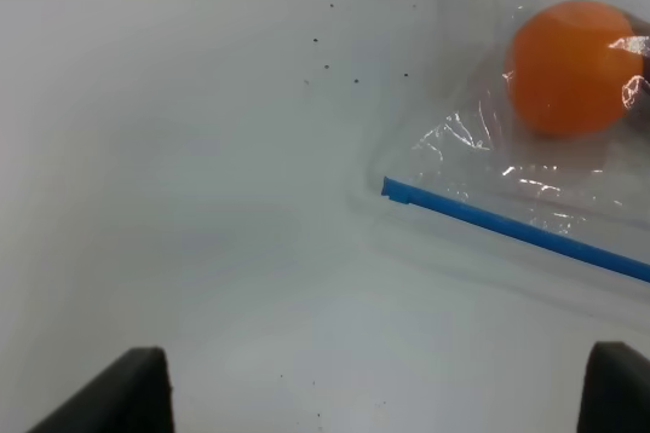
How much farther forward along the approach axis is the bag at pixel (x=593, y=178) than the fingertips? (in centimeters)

28.7

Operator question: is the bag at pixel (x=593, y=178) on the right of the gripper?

yes

